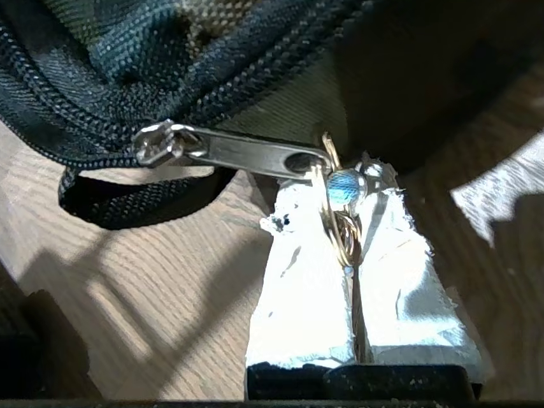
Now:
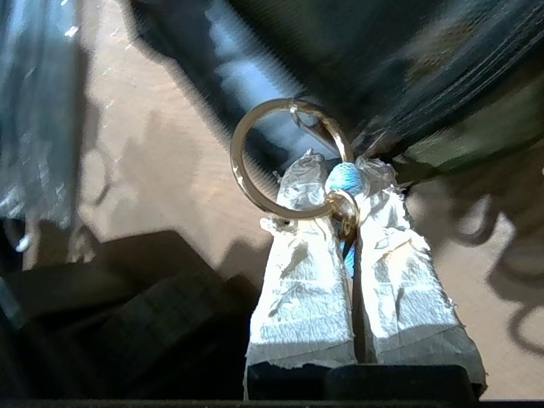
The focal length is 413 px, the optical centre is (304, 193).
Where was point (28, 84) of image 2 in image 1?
out of view
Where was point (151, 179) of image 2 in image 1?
out of view
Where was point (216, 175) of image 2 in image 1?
[36, 169]
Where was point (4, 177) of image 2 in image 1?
out of view
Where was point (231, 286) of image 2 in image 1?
[30, 302]
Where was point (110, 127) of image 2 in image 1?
out of view
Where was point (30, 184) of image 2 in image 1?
out of view
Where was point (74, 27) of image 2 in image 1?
out of view
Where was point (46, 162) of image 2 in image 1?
out of view
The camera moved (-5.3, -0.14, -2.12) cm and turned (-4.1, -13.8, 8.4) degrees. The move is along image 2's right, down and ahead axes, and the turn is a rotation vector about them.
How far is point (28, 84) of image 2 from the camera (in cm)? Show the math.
In image 1: out of view, so can't triangulate
Depth ≈ 53.9 cm
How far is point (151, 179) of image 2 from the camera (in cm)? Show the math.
In image 1: out of view, so can't triangulate
Depth ≈ 47.4 cm
